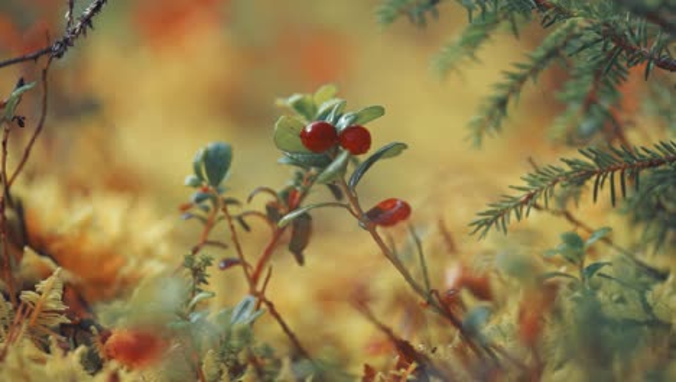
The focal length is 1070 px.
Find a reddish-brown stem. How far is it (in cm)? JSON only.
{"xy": [403, 268], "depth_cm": 23.8}
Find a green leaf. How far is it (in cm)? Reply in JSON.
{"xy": [305, 210], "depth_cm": 23.5}
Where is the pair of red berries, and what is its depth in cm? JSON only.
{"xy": [331, 138], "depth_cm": 23.4}
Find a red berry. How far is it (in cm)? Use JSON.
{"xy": [389, 211], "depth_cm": 24.7}
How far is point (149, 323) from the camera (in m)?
0.231
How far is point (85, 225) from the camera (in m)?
0.296
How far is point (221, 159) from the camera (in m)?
0.261
